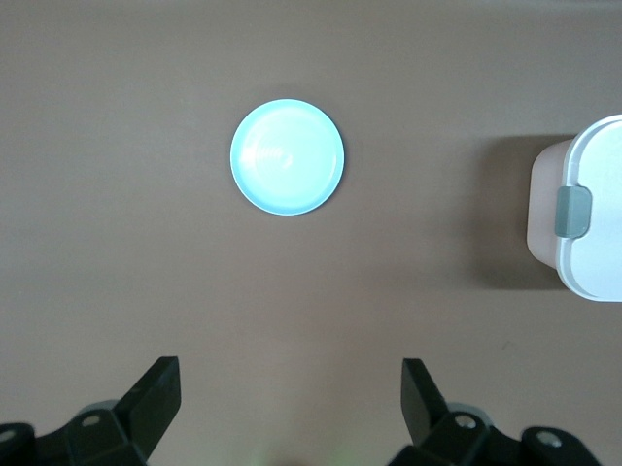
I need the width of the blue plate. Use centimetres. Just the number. 18.6
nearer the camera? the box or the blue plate box
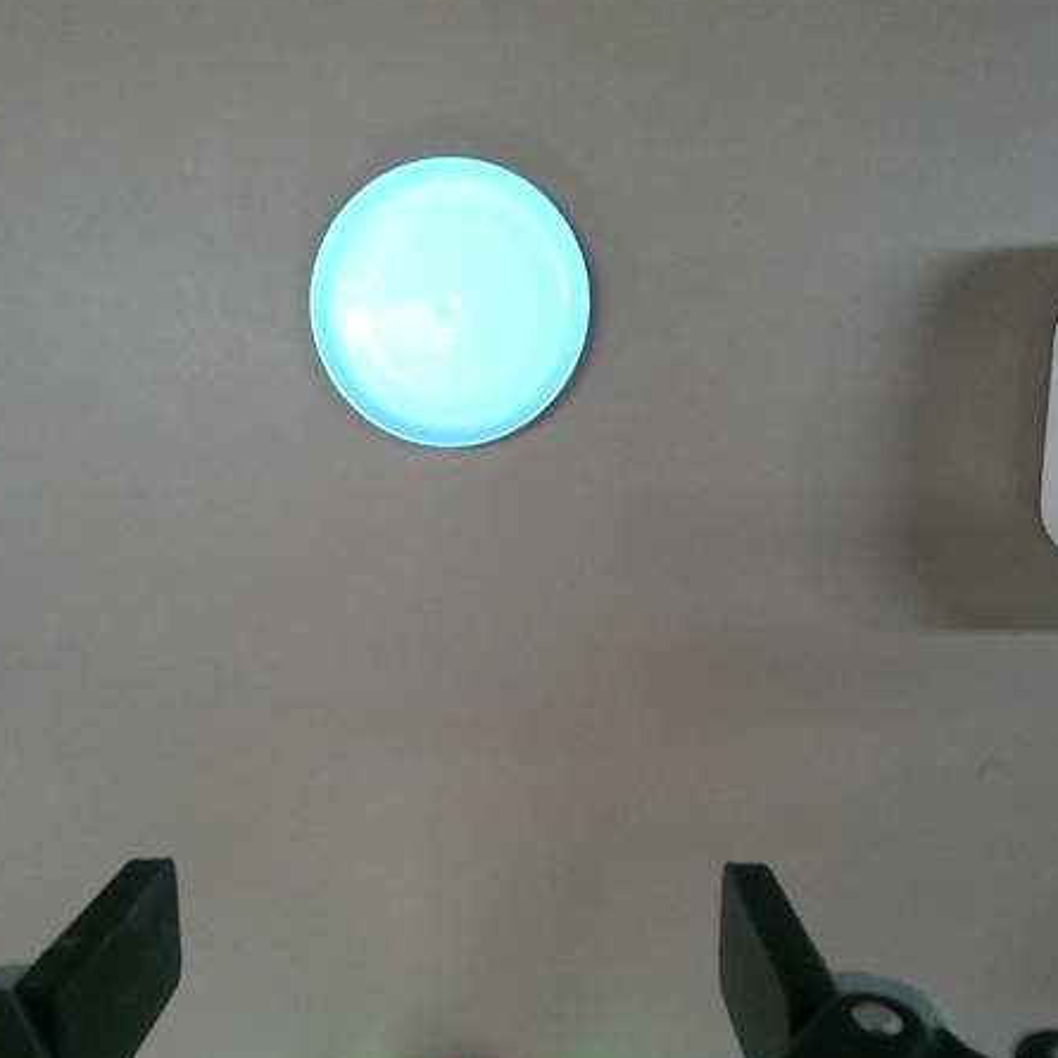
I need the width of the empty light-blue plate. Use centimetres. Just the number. 18.6
